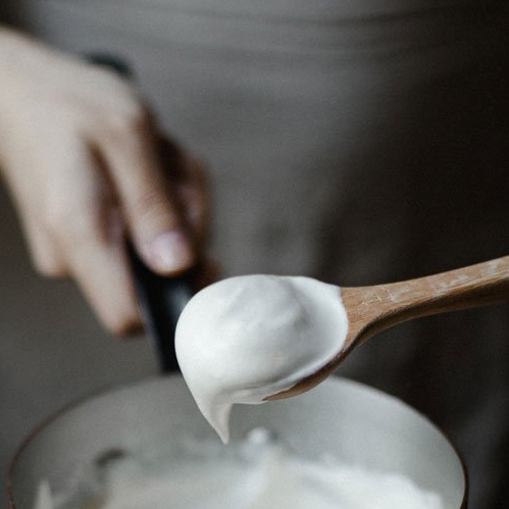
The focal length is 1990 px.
What distance is the linen apron from the camera at? (in mm)
Answer:
~1054mm
What length does the white cream swirl at (256, 340) have? (in mm)
Answer:
~62mm
